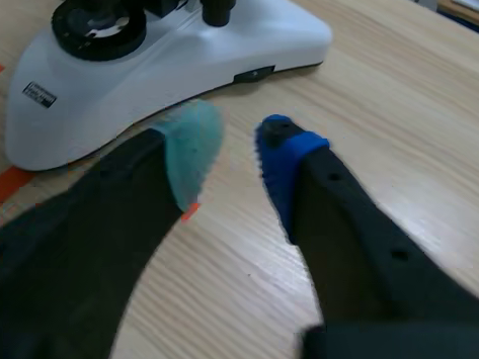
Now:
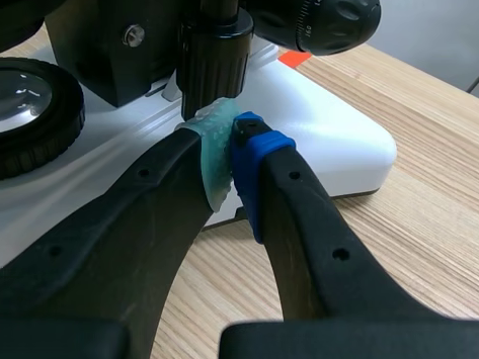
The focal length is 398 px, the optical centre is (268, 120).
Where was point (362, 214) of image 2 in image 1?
[312, 79]
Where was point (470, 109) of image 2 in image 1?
[395, 6]
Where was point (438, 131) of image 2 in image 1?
[369, 23]
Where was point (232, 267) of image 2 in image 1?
[233, 111]
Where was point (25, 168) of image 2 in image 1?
[123, 54]
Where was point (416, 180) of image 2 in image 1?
[349, 57]
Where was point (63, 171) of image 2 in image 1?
[141, 55]
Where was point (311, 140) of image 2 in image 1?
[276, 32]
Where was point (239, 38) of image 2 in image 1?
out of view
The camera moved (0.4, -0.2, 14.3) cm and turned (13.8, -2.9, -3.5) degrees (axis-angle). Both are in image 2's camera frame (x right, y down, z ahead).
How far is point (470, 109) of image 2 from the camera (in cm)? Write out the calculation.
In image 1: (395, 6)
Lens distortion: small
Without the rotation = (395, 6) rotated by (-13.8, 2.9, 3.5) degrees = (416, 112)
Disparity in x = 416 - 470 = -54 px
Pixels from centre = 416 - 268 = 148 px
Depth = (focal length * move right - pixels from centre * move ahead) / disparity = (398 * 0.4 - 148 * 14.3) / (-54) = (159.2 - 2116.4) / (-54) = -1957.2 / (-54) = 36.2 cm
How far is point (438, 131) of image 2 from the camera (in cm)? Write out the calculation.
In image 1: (369, 23)
Lens distortion: small
Without the rotation = (369, 23) rotated by (-13.8, 2.9, 3.5) degrees = (391, 127)
Disparity in x = 391 - 438 = -47 px
Pixels from centre = 391 - 268 = 123 px
Depth = (focal length * move right - pixels from centre * move ahead) / disparity = (398 * 0.4 - 123 * 14.3) / (-47) = (159.2 - 1758.9) / (-47) = -1599.7 / (-47) = 34.0 cm
